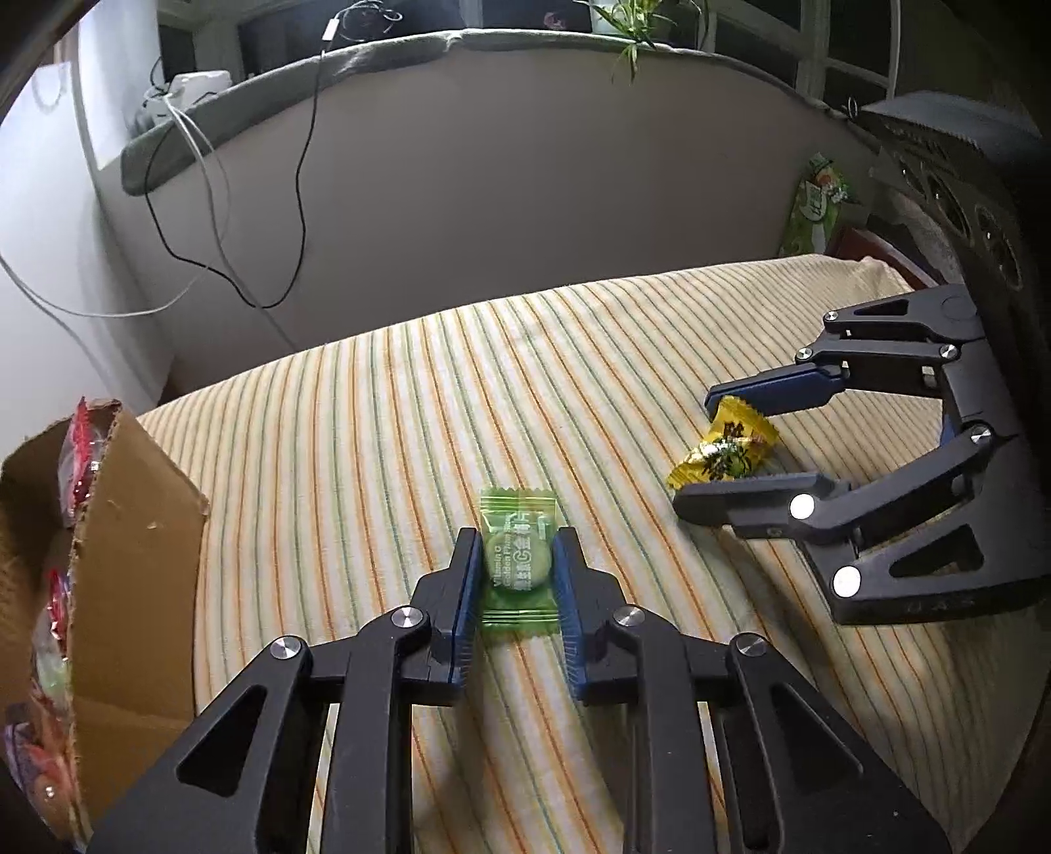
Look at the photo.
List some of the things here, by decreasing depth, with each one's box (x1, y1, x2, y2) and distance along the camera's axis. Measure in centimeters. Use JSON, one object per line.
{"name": "green snack bag", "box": [778, 154, 851, 257], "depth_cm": 53.7}
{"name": "green snack bag", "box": [480, 488, 559, 631], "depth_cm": 12.6}

